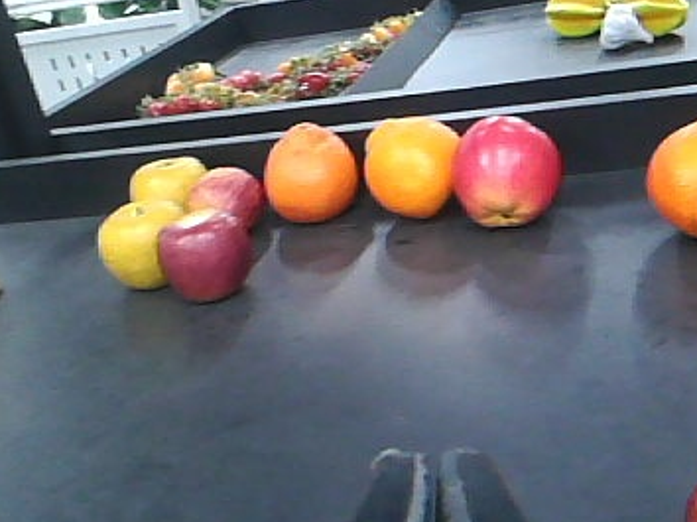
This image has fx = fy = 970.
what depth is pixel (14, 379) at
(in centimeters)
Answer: 80.1
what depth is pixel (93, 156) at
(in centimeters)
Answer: 112.1
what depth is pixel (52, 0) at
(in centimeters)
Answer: 186.2
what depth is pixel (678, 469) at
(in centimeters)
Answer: 51.2
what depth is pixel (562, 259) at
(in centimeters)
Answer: 78.5
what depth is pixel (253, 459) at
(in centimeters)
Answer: 61.6
